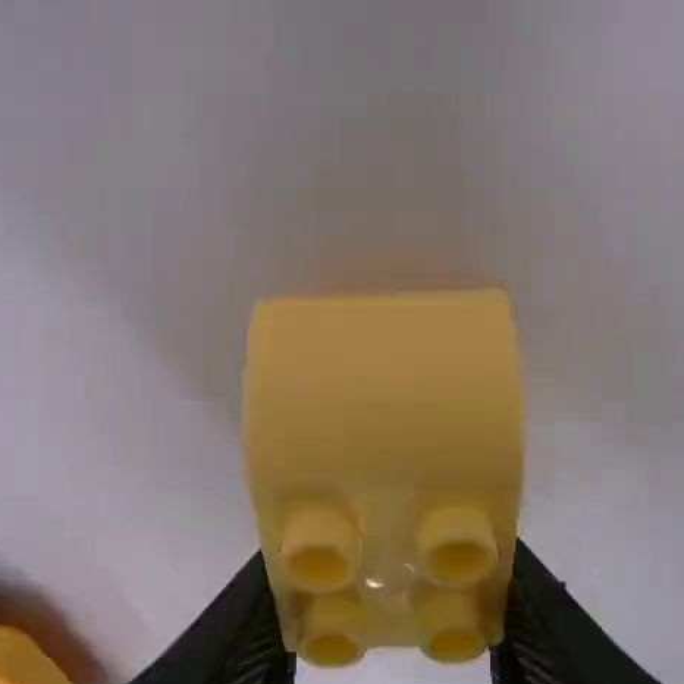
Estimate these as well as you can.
Q1. Up or down relative to the camera picture to get the arm pointing at the yellow block at pixel (x=386, y=426)?
A1. up

